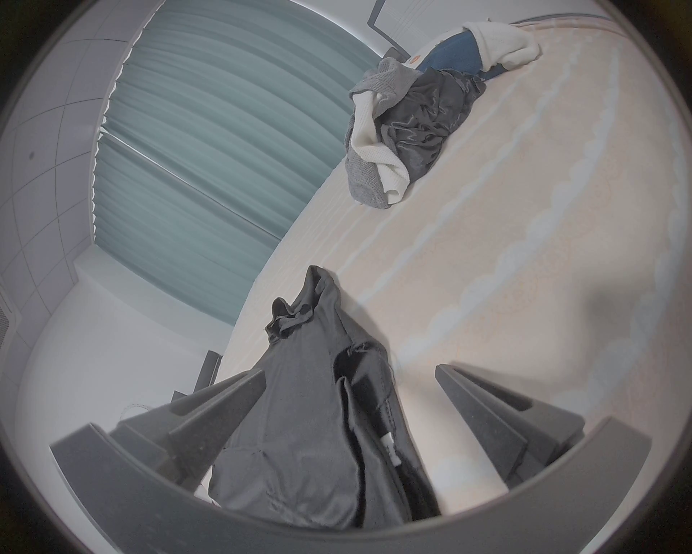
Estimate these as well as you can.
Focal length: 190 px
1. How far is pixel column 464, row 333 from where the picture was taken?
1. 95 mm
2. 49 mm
1.
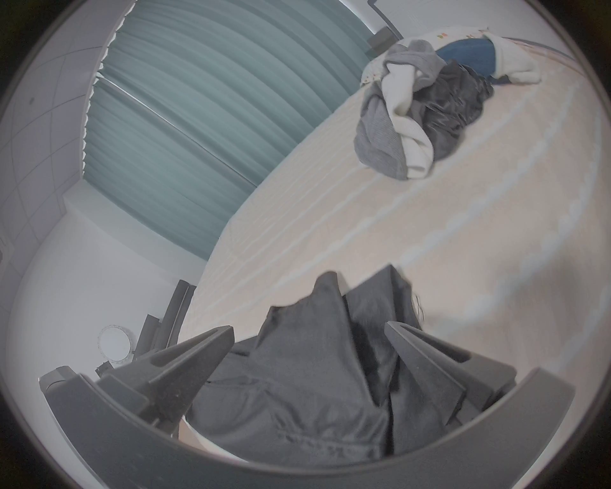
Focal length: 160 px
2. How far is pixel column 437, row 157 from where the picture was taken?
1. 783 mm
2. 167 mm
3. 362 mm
2.
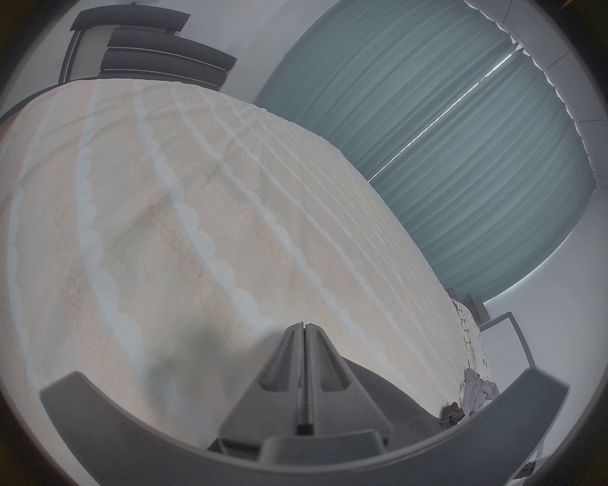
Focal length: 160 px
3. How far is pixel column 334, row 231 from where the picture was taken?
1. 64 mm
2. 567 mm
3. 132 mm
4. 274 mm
4.
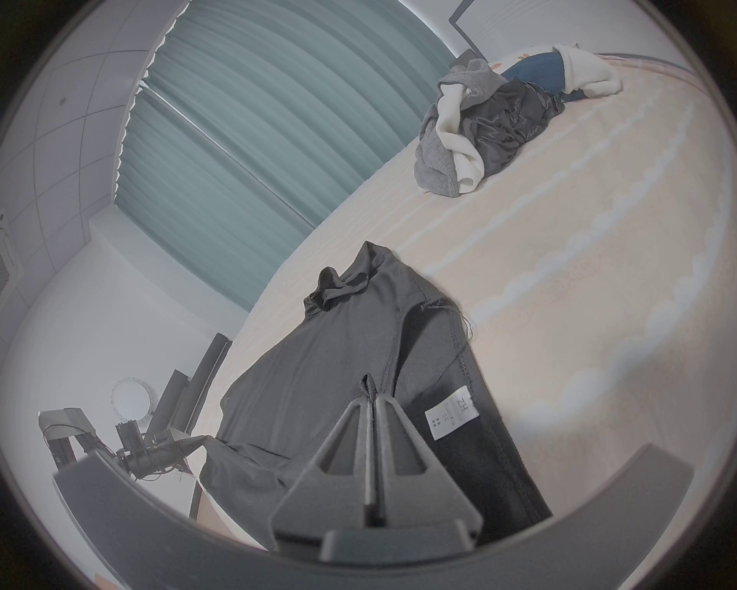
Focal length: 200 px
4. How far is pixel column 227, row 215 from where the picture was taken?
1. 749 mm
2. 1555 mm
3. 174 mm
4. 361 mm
2.
